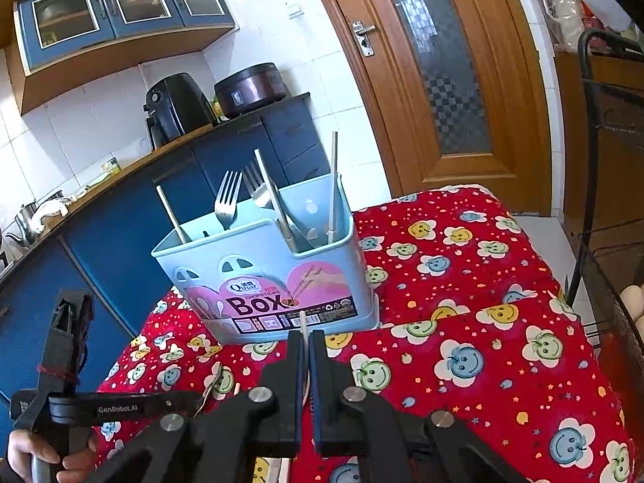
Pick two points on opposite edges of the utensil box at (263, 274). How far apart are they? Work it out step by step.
Physical span ≈ 14.1 cm
Opposite edges: (242, 202), (283, 339)
Span in pixels = √((283 - 242)² + (339 - 202)²) = 143 px
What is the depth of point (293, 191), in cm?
25.5
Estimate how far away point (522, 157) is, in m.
0.946
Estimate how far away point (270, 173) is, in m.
1.083
